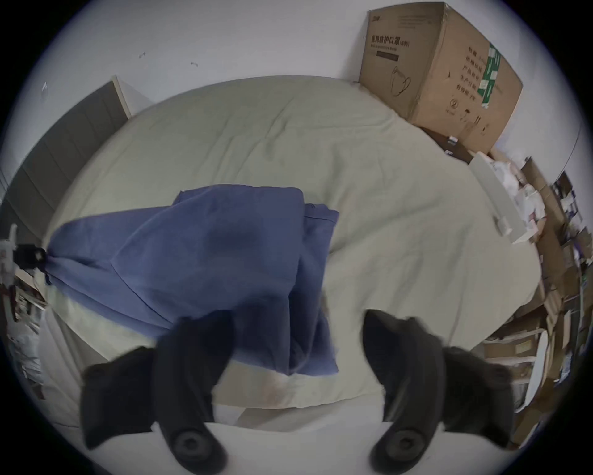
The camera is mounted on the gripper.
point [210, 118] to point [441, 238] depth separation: 156 millimetres
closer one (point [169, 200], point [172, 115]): Point [169, 200]
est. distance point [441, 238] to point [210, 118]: 562 millimetres
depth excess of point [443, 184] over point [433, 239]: 66 millimetres
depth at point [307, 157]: 261 millimetres
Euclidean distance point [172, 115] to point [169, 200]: 492 millimetres
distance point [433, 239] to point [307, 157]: 228 millimetres
